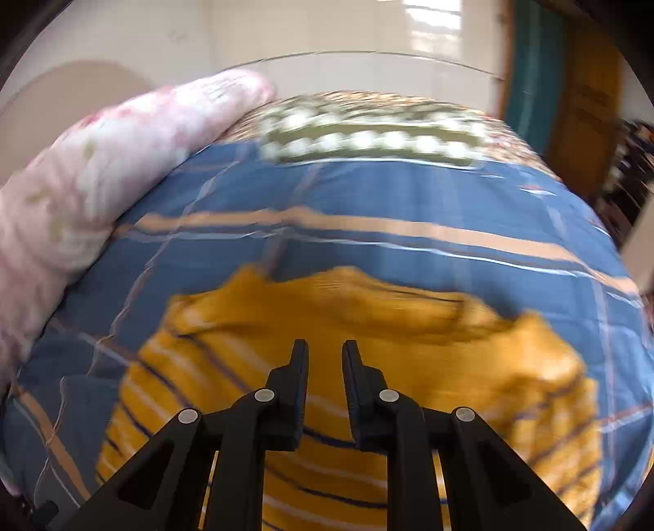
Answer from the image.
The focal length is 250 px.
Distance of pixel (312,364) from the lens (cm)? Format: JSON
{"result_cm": 18.1}

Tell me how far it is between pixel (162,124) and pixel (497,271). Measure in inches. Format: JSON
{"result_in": 24.7}

